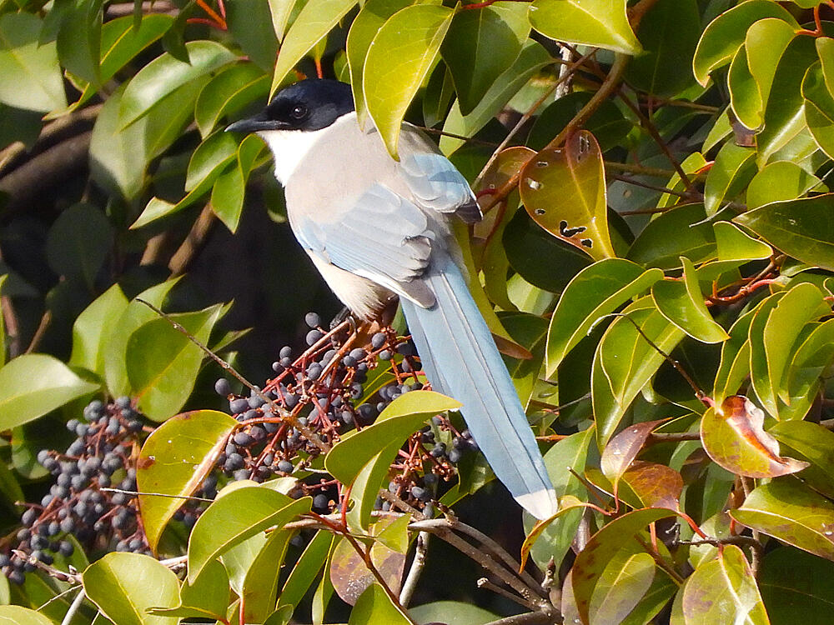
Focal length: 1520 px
The glossy green leaf at pixel (x=628, y=362) — real length? Round it.
8 cm
